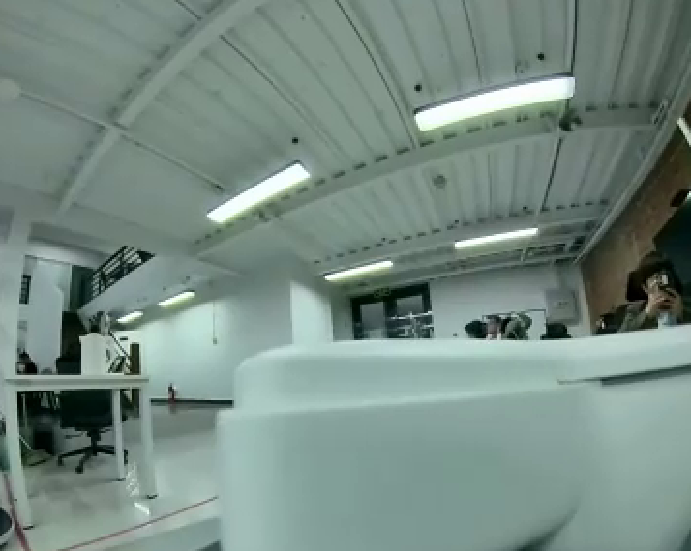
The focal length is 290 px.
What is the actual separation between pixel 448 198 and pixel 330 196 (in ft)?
5.265

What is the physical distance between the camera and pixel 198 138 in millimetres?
2492

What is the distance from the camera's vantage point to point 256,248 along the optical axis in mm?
4696

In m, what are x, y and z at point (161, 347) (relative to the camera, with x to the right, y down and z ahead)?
(-3.685, 1.286, 5.048)

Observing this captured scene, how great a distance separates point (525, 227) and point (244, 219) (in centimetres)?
392.5

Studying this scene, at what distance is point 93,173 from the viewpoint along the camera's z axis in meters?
2.415

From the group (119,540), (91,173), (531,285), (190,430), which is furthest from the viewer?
(531,285)

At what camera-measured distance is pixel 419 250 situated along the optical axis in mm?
4842

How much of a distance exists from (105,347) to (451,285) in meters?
4.768

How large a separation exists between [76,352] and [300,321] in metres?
3.238

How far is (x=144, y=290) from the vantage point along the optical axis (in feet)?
15.450

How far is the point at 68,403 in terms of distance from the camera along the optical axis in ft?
5.136

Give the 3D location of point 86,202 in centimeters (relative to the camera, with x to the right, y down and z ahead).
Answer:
(-291.9, -107.4, 273.4)

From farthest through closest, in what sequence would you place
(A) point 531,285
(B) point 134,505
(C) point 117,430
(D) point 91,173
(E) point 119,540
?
1. (A) point 531,285
2. (D) point 91,173
3. (C) point 117,430
4. (B) point 134,505
5. (E) point 119,540

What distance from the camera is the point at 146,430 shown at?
1.255 meters

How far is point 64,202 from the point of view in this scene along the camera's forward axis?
2361mm

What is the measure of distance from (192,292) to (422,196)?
4109 mm

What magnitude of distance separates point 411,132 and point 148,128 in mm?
2317

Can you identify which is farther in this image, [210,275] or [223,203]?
[210,275]

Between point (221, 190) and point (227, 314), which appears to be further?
point (227, 314)

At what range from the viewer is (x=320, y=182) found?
3.413 meters

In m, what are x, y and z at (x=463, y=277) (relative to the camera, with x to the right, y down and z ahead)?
(1.949, -0.021, 4.911)

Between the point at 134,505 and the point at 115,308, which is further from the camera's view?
the point at 115,308
